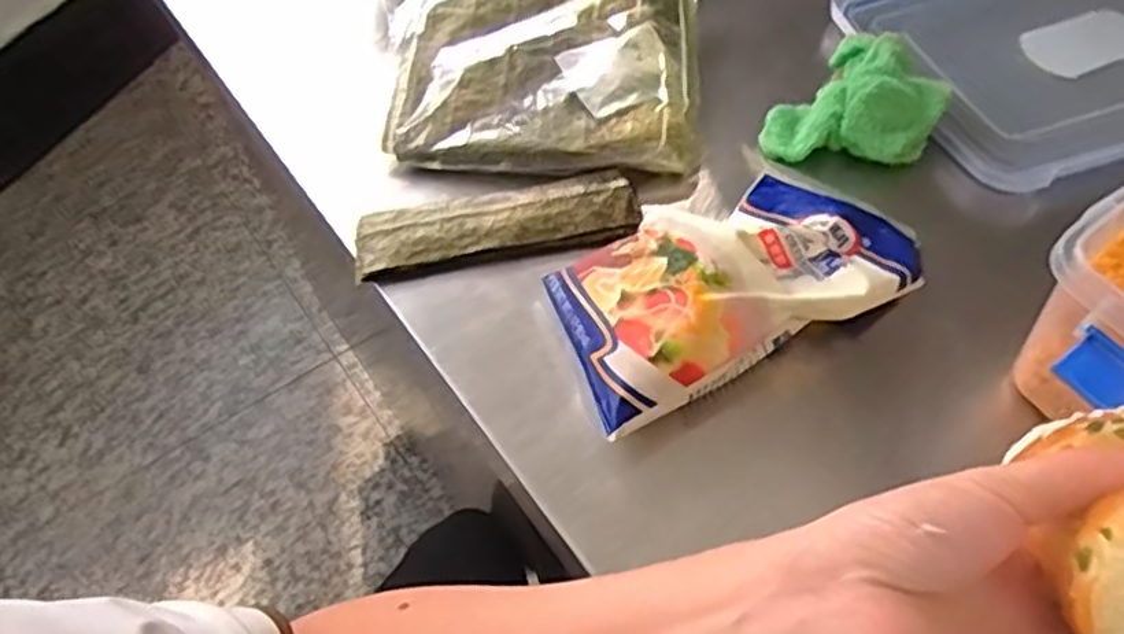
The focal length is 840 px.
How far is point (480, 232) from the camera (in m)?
0.563
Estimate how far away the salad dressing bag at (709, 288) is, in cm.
51.2
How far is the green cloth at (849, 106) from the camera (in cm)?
59.5
